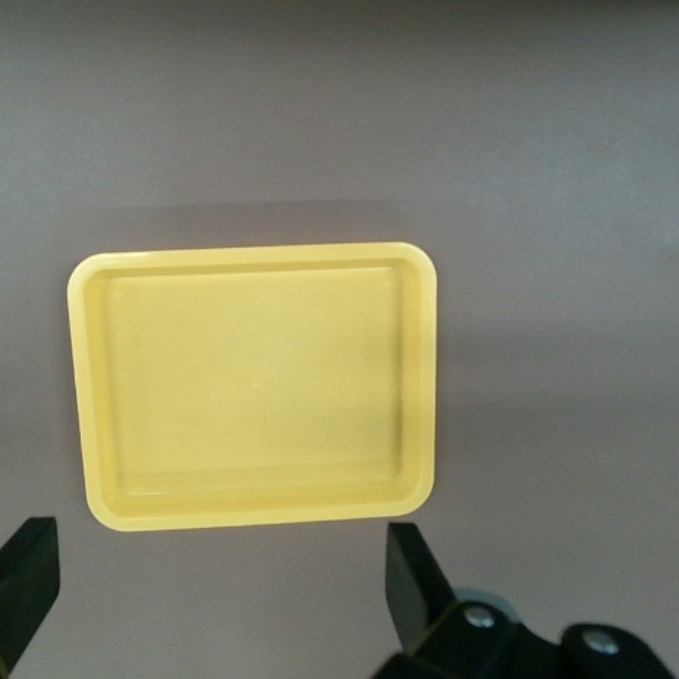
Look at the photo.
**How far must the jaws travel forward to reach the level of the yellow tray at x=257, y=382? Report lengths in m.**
0.389 m

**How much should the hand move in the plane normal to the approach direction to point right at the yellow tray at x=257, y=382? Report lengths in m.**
right: 0.006 m; down: 0.037 m

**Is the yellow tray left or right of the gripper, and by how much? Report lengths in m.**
right: 0.006 m

